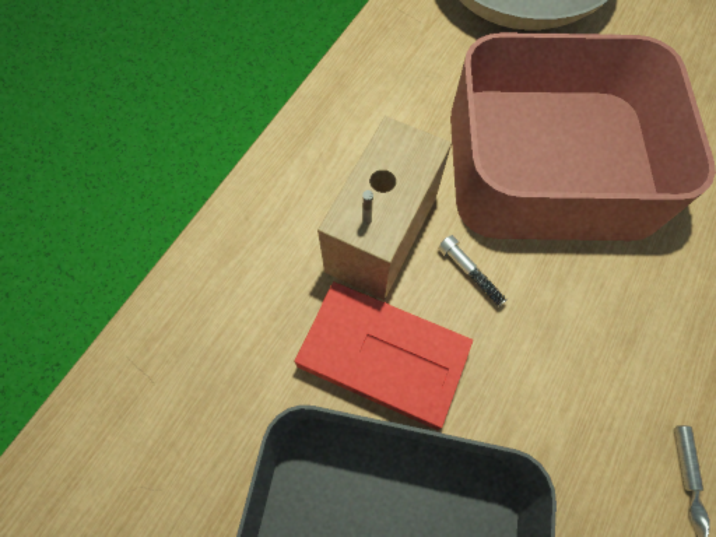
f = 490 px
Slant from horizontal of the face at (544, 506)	90 degrees
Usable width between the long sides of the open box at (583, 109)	13.9 centimeters
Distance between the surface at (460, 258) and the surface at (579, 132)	16.6 centimeters
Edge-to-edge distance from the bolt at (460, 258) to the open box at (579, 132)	1.9 centimeters
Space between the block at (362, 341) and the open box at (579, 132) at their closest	8.9 centimeters
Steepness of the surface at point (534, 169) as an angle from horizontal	0 degrees
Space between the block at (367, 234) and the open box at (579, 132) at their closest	1.5 centimeters
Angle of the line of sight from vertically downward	22 degrees
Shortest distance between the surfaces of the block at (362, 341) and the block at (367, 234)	0.8 centimeters
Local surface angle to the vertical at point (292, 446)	90 degrees
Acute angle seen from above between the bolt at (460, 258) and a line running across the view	52 degrees
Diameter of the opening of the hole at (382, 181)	1.8 centimeters
